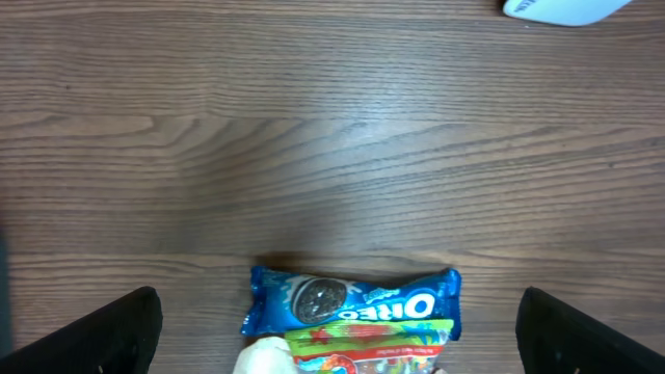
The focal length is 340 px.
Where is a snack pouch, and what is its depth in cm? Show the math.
Location: (301, 301)
Opposite edges: (255, 301), (459, 304)
Apparent span = √((459 - 255)² + (304 - 301)²) = 204 px
Physical span ≈ 18.2 cm
Depth = focal length × physical span / apparent span = 340 × 18.2 / 204 = 30.3 cm
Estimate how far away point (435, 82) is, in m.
0.30
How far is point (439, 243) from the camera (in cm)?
32.1
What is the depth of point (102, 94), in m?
0.29
